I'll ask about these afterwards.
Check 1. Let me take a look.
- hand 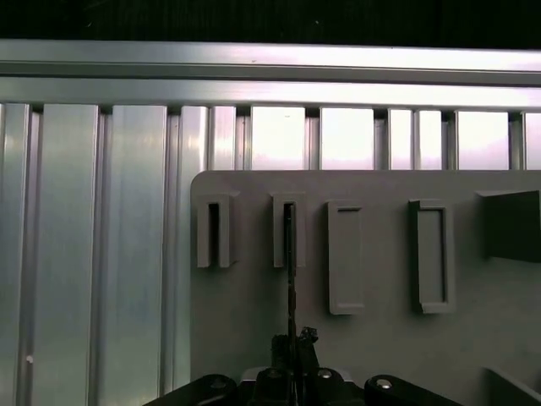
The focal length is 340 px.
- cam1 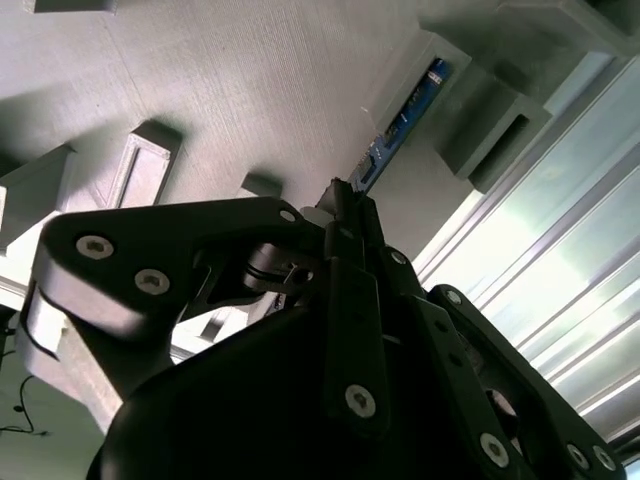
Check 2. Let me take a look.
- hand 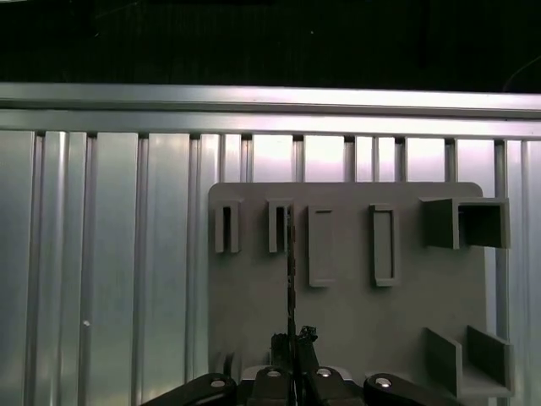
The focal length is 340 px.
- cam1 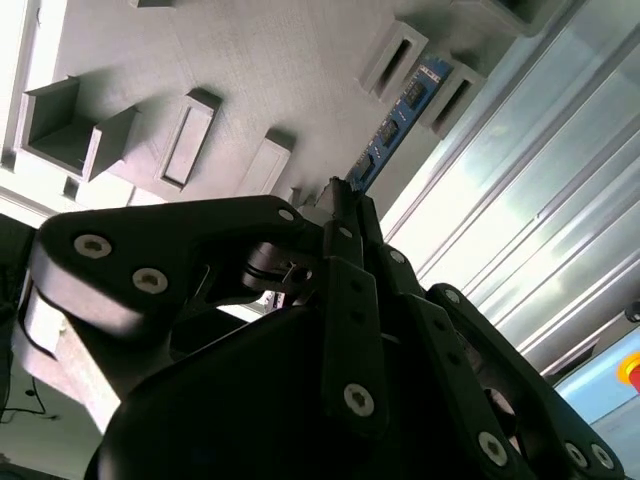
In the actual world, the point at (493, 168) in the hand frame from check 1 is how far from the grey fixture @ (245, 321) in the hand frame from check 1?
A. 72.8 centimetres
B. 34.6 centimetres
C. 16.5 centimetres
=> C
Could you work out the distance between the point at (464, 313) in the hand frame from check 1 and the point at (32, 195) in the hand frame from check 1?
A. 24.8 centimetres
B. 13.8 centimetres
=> A
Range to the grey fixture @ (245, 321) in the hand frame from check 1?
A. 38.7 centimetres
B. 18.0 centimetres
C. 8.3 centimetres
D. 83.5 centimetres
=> B
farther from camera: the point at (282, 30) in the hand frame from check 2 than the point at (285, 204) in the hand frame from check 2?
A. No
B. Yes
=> B
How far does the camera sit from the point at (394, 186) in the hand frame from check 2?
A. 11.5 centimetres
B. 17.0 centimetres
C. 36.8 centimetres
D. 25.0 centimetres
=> D
